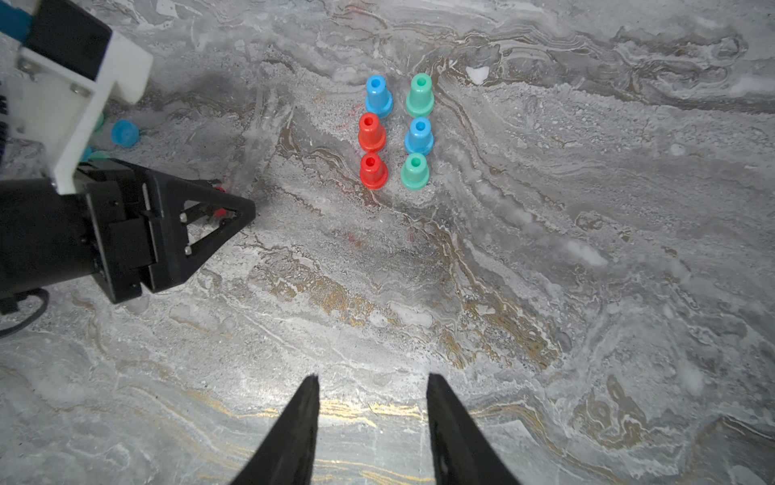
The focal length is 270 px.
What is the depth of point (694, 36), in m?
0.243
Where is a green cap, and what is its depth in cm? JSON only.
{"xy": [415, 174], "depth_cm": 22.2}
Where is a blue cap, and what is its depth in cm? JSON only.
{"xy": [378, 95], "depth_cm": 23.4}
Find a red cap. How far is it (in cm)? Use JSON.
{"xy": [372, 165], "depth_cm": 23.2}
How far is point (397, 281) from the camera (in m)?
0.244
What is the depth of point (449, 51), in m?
0.266
